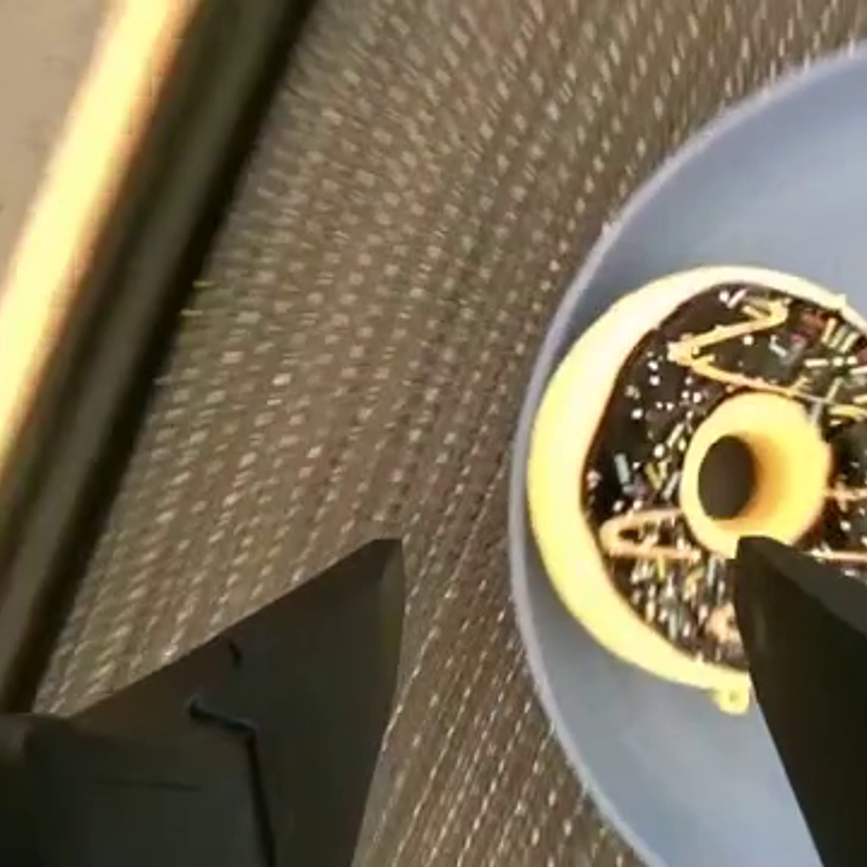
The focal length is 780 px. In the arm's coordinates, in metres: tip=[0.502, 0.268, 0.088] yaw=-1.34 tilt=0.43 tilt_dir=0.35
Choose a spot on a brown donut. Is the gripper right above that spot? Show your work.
Brown donut: pixel (740, 470)
Spot straight below the gripper: (570, 563)
Offset right in the image: about 0.034 m
Offset up in the image: about 0.017 m
Image right, in the arm's axes = (cos(yaw), sin(yaw)) = (cos(-1.34), sin(-1.34)) = (0.229, -0.973)
Image up, in the arm's axes = (-sin(yaw), cos(yaw)) = (0.973, 0.229)
Move = offset right * image right + offset up * image up = 0.034 * (0.229, -0.973) + 0.017 * (0.973, 0.229) = (0.024, -0.029) m
Target = tip + move = (0.502, 0.268) + (0.024, -0.029) = (0.526, 0.239) m
Length of the move = sqrt(0.024^2 + (-0.029)^2) = 0.038 m
Lined up (within 0.02 m)? 0.038 >= 0.02, so no
